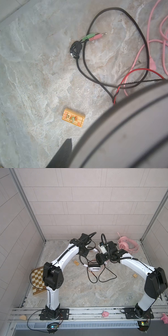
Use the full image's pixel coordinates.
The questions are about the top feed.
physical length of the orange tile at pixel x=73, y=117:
6.0 centimetres
